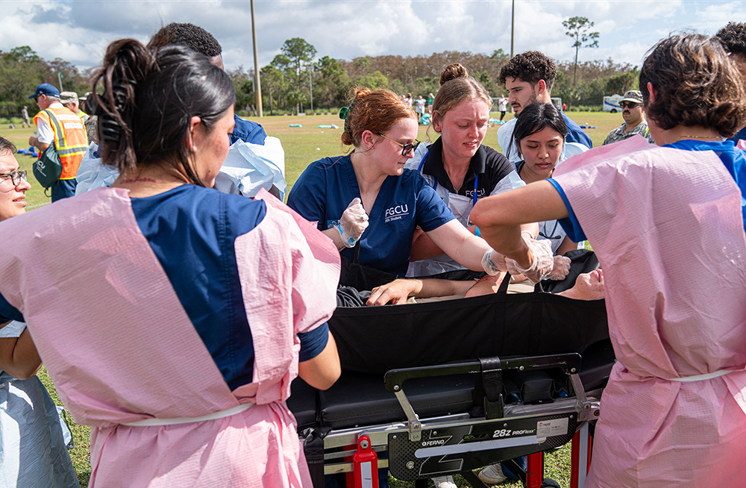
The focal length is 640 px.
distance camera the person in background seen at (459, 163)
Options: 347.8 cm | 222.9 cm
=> 222.9 cm
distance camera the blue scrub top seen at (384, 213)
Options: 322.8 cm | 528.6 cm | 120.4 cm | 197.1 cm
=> 197.1 cm
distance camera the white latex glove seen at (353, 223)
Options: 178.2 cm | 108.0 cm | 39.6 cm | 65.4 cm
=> 178.2 cm
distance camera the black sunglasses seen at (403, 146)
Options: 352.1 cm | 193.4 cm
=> 193.4 cm
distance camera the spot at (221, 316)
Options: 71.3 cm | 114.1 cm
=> 114.1 cm
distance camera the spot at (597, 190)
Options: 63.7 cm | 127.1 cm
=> 127.1 cm
